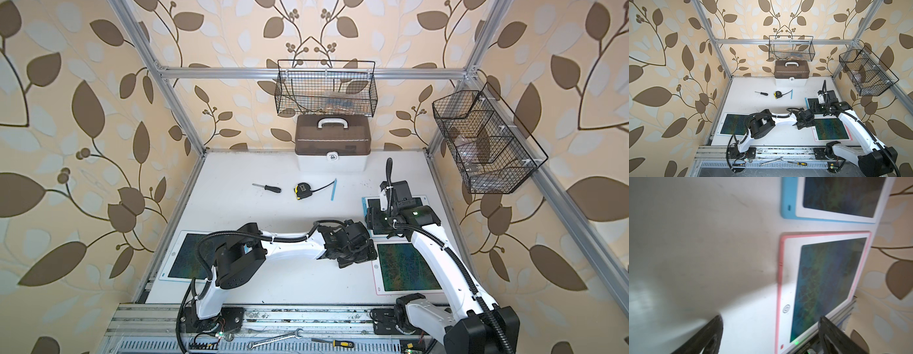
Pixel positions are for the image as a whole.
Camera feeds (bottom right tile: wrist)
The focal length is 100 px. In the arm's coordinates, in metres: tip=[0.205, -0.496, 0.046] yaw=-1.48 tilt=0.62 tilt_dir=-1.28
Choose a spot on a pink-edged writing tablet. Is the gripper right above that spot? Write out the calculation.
Pink-edged writing tablet: at (828, 284)
Where the gripper would land: (757, 304)
Offset right in the image: about 0.148 m
Offset up in the image: about -0.020 m (measured in the arm's xy plane; from this camera angle, the point appears above the landing spot)
Image right, in the arm's axes = (cos(yaw), sin(yaw)) = (cos(-1.48), sin(-1.48)) = (0.091, -0.996)
Image up, in the arm's axes = (-sin(yaw), cos(yaw)) = (0.996, 0.091)
Move = offset right * image right + offset up * image up = 0.148 * (0.091, -0.996) + (-0.020) * (0.996, 0.091) = (-0.006, -0.149) m
New position = tip + move = (0.205, -0.496) + (-0.006, -0.149) = (0.199, -0.645) m
Distance to move = sqrt((-0.006)^2 + (-0.149)^2) = 0.149 m
Lined up (within 0.02 m)? 0.149 >= 0.02, so no
